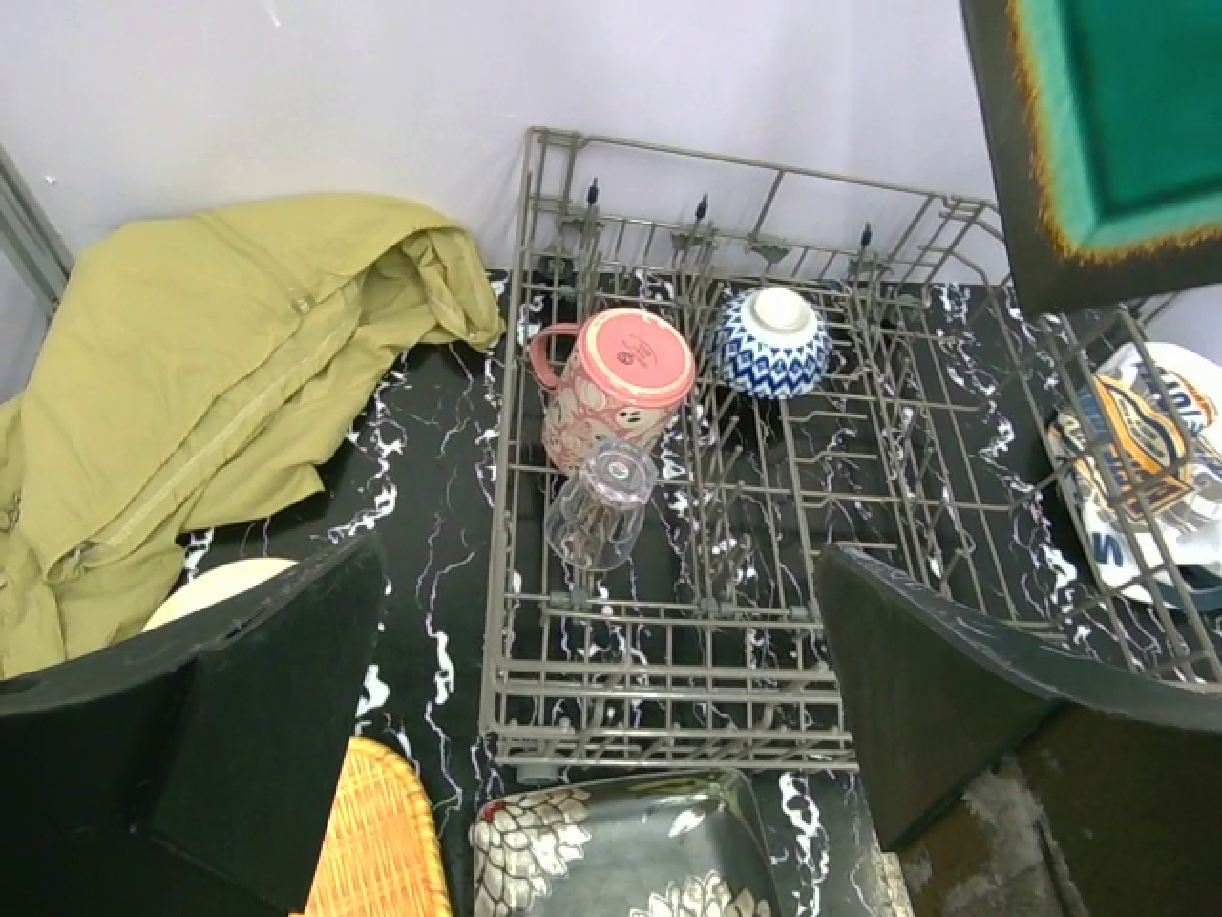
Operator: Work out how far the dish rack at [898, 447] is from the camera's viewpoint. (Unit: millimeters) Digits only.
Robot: 717
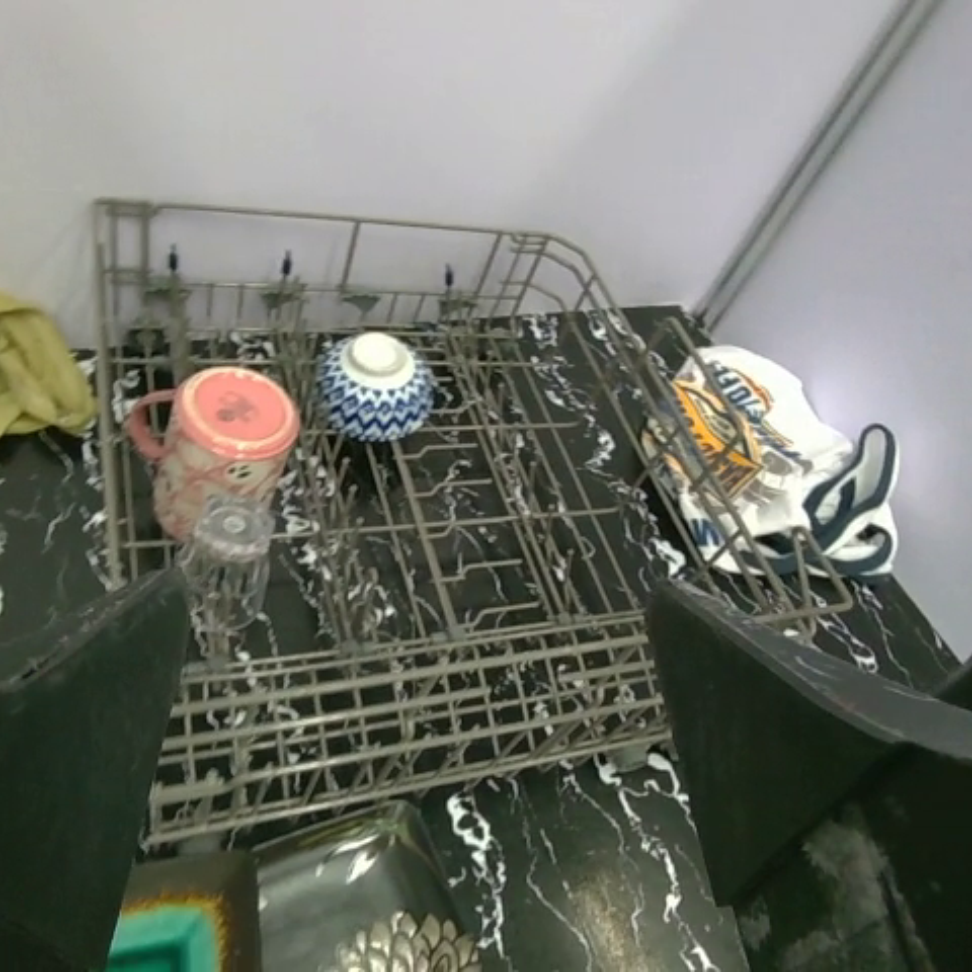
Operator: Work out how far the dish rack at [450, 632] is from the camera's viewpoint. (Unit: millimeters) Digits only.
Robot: 622
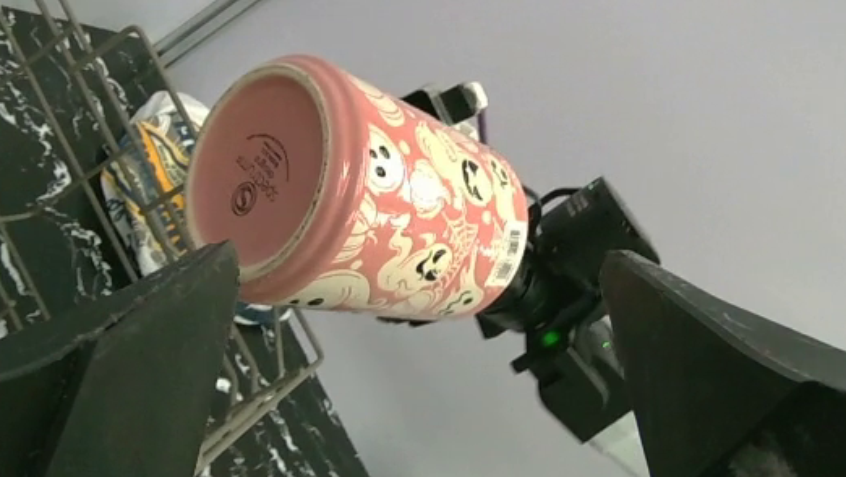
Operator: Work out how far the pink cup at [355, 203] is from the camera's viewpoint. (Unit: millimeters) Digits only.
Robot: 185
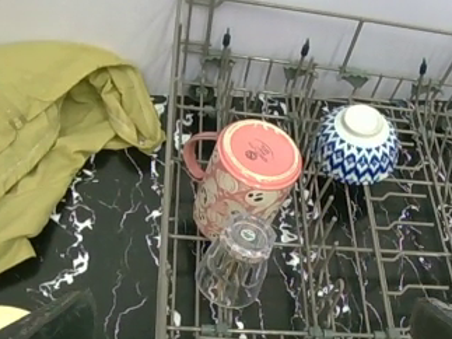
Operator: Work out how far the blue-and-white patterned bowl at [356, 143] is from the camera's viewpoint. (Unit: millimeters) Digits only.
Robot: 656
